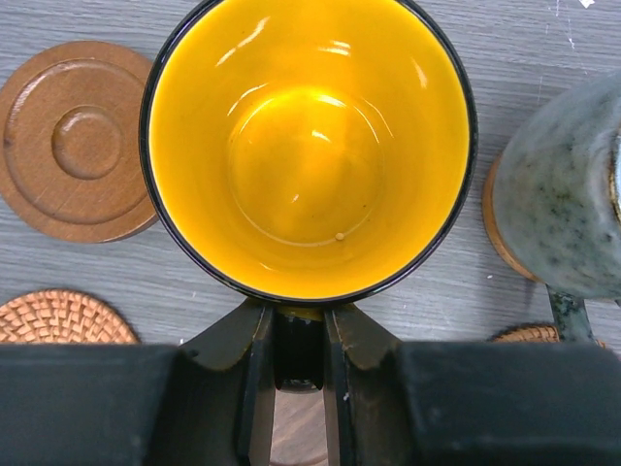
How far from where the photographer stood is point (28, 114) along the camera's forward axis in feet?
0.671

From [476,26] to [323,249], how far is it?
174mm

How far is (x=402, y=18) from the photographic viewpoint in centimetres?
10.0

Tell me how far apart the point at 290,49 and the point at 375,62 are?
2.6 cm

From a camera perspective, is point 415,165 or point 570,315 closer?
point 415,165

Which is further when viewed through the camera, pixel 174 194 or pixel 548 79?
pixel 548 79

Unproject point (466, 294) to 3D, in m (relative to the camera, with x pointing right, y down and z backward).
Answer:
(0.090, 0.032, -0.211)

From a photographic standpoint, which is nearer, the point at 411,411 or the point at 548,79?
the point at 411,411

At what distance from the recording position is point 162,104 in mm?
100

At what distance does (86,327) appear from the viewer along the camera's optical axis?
20.8 centimetres

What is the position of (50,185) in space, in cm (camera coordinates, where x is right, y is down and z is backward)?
(-13.8, -2.8, -20.5)

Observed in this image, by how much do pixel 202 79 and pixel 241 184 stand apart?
0.118ft

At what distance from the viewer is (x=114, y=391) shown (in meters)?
0.035

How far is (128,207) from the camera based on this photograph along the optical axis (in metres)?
0.204

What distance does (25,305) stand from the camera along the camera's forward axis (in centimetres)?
20.8

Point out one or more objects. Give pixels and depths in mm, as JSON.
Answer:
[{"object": "grey-green cup", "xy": [568, 194], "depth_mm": 133}, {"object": "orange-yellow cup", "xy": [309, 146], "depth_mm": 134}, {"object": "ridged brown coaster", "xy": [78, 141], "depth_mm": 208}]

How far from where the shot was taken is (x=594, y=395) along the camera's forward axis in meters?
0.032

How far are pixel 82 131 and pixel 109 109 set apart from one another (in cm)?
2.0
